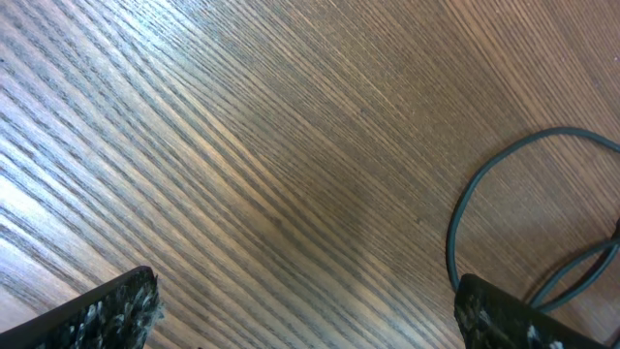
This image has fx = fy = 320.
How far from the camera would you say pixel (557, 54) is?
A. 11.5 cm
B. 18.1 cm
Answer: B.
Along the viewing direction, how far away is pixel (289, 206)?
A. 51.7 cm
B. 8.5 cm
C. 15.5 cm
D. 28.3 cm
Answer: C.
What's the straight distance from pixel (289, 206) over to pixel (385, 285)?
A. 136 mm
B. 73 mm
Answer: B.
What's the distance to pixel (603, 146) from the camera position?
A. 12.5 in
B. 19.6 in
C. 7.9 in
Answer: C.
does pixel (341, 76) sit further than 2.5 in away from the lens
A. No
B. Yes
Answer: B.
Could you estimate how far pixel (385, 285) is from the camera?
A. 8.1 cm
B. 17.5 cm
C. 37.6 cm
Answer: B.
